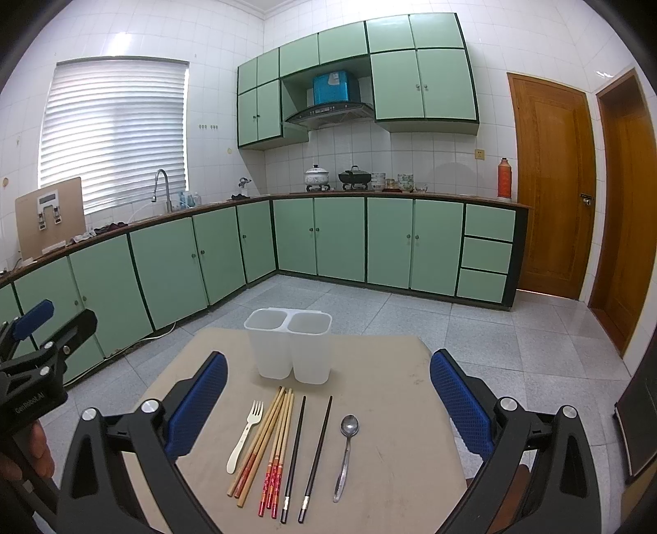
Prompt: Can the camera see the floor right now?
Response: Yes

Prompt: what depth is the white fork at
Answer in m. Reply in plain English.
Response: 0.33 meters.

